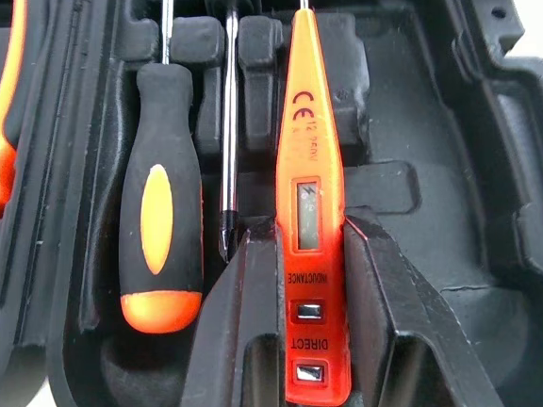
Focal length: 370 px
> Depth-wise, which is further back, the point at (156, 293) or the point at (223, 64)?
point at (223, 64)
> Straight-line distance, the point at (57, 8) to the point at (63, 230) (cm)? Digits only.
8.1
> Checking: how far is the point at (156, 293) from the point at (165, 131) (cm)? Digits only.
4.9
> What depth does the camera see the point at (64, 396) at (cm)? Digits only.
8.7
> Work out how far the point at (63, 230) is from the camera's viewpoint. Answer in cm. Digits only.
10.3
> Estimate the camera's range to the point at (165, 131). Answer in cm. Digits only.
11.5
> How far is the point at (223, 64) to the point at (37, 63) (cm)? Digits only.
6.0
